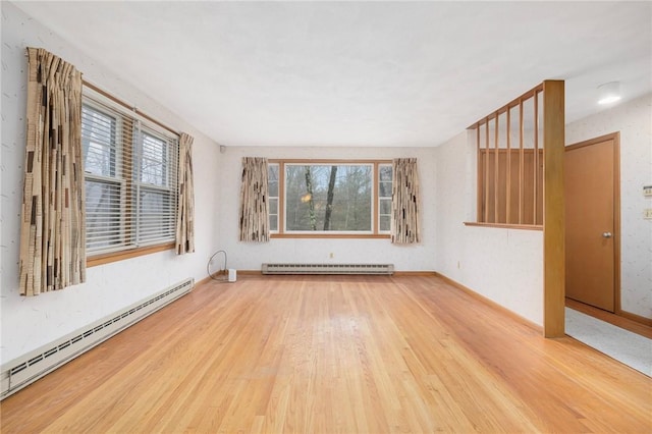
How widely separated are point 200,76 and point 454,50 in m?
2.26

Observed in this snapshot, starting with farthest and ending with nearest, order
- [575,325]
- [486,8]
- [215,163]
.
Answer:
[215,163] > [575,325] > [486,8]

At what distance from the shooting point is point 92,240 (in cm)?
241

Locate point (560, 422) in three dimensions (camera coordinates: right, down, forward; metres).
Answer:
(1.29, 1.12, 1.51)

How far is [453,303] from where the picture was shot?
3.60 metres

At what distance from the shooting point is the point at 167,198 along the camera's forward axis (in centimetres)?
358

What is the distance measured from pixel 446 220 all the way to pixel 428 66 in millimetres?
3083

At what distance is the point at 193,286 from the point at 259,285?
3.15 feet

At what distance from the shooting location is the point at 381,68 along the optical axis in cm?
243

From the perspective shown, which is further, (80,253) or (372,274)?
(372,274)

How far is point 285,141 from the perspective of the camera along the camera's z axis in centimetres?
486

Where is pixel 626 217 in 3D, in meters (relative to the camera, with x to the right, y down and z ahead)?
(3.46, 0.01, 3.18)

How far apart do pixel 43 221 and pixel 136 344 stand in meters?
1.22

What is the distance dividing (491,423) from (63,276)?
2880mm

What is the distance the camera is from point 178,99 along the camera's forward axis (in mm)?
3154

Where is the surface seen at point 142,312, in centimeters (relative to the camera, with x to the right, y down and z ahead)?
(-194, 101, 290)

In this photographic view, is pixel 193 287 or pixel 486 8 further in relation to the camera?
pixel 193 287

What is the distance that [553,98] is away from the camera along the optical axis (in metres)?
2.67

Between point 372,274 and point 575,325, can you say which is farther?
point 372,274

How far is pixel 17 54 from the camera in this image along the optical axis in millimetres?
1806

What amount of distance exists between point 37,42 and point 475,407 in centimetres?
374

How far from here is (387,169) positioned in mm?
5336

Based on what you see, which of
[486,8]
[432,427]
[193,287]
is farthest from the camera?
[193,287]
